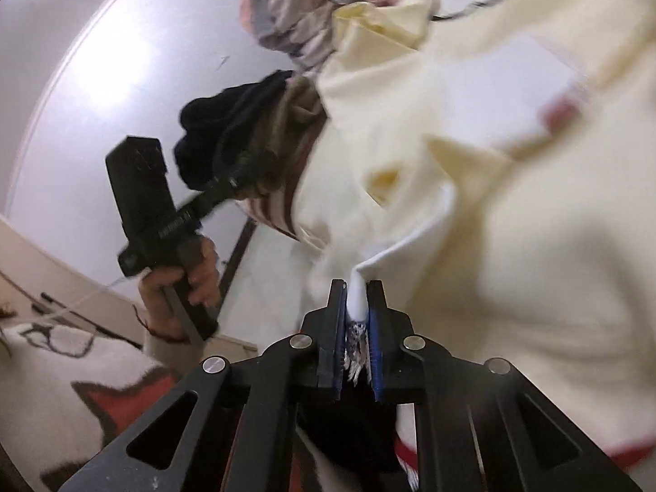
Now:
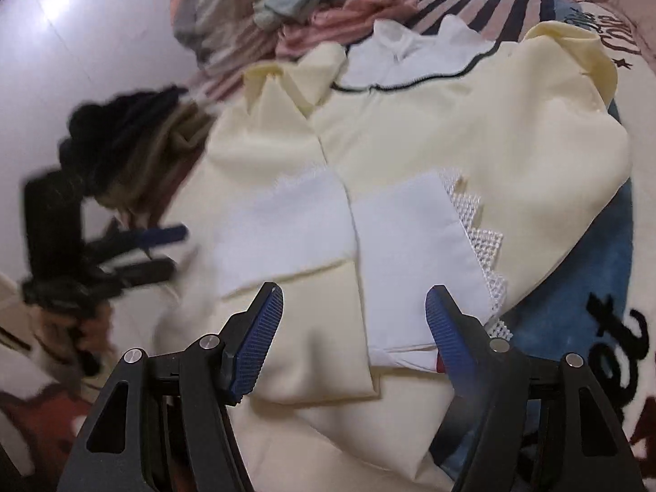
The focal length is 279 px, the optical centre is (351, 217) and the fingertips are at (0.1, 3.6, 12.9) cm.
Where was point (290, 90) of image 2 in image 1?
[390, 27]
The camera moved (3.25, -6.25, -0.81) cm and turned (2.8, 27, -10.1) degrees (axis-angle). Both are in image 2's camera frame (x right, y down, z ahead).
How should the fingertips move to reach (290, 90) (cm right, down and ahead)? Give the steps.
In image 1: (390, 27)
Lens distortion: too large to triangulate
Estimated depth ≈ 30.1 cm
Right of the camera ≈ -7.2 cm
Down from the camera ≈ -15.2 cm
Offset = (right, down, depth) - fingertips = (-7.2, -15.2, 30.1) - (0.1, 3.6, 12.9) = (-7.3, -18.8, 17.2) cm
Would closing now pinch that exact spot? no
